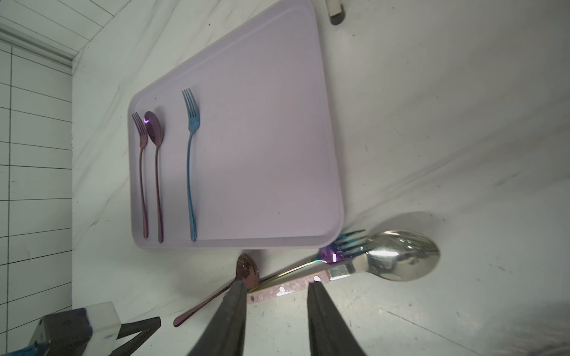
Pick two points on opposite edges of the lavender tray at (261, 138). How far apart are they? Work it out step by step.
Real size ≈ 27.8 cm
Edge pixels: (229, 32), (238, 247)
Size in pixels = sqrt((238 - 229)^2 + (247 - 32)^2) = 215 px
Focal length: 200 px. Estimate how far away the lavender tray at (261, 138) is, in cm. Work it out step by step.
Distance = focal length * real size / size in pixels = 200 * 27.8 / 215 = 25.9 cm
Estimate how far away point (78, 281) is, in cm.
50.0
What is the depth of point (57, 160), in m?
0.537
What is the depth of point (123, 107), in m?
0.431
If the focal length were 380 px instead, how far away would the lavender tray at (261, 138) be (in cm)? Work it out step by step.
Distance = focal length * real size / size in pixels = 380 * 27.8 / 215 = 49.1 cm
